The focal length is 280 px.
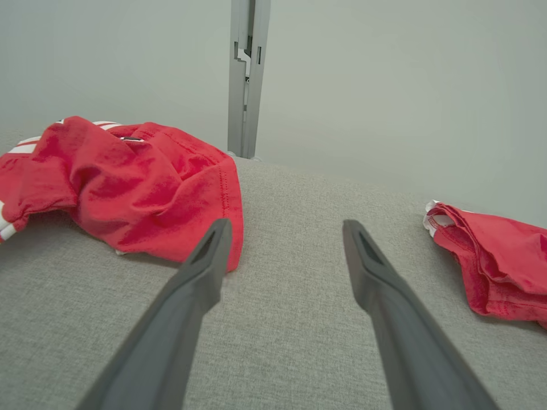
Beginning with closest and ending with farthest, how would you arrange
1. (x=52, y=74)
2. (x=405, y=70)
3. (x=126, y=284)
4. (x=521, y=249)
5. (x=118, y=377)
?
(x=118, y=377) → (x=126, y=284) → (x=521, y=249) → (x=405, y=70) → (x=52, y=74)

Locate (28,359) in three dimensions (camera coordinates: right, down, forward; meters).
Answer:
(-0.151, 0.095, 0.167)

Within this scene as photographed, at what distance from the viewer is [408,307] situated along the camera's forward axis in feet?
0.22

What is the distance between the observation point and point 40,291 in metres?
0.20

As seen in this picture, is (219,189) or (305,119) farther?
(305,119)

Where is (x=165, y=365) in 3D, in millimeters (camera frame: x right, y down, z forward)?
(-23, 35, 60)

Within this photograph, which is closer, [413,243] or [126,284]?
[126,284]

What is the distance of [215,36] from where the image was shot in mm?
616

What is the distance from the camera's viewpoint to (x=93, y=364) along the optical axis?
17.0cm

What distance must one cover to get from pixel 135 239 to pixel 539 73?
2.672 feet

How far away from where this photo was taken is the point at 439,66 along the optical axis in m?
0.59

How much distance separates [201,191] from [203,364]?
135 mm

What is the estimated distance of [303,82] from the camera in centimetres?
64.3

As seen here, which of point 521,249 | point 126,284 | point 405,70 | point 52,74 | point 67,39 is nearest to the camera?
point 126,284

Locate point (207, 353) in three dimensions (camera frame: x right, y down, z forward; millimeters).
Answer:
(-44, 98, 184)

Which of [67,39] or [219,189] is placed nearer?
[219,189]

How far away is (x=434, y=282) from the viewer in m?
0.26

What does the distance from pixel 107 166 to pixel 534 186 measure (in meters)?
0.93

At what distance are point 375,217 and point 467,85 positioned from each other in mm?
481

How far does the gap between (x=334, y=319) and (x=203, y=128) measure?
63.7 cm

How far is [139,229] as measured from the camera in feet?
0.74

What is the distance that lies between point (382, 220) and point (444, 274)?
0.09m

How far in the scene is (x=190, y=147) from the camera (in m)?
0.29
